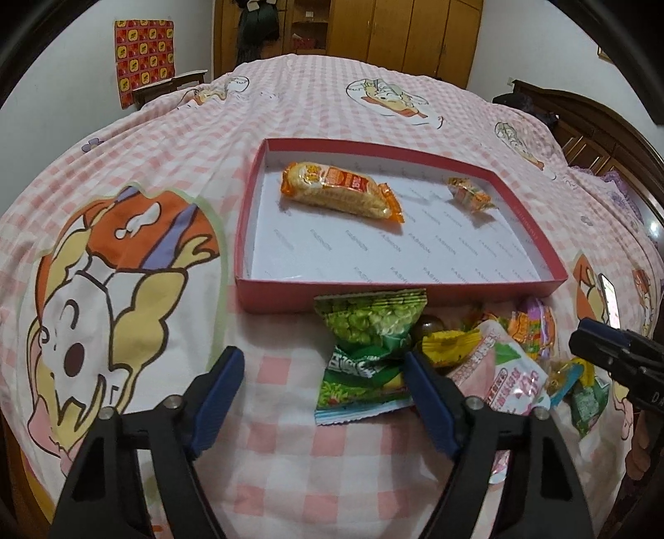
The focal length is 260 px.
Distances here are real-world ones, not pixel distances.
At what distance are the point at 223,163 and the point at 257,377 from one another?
189 millimetres

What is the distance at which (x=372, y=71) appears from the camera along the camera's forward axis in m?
0.655

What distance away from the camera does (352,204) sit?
0.192m

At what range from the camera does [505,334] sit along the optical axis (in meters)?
0.118

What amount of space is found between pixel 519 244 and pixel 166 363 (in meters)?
0.335

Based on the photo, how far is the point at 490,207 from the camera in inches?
8.86

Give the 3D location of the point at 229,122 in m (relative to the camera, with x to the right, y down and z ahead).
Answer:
(-0.149, -0.262, 0.335)

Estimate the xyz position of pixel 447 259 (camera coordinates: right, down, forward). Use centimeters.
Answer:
(10.1, -1.9, 18.6)

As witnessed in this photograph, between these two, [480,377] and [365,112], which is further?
[365,112]

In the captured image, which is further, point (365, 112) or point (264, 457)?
point (365, 112)

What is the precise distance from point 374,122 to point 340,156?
10.77 inches

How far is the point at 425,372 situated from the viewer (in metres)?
0.091

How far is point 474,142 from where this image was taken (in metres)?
0.418

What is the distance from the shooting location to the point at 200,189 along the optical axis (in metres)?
0.200

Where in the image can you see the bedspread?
(125, 166)

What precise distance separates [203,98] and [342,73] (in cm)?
44.3

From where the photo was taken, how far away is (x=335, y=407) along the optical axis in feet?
0.385

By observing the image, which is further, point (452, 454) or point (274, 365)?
point (274, 365)
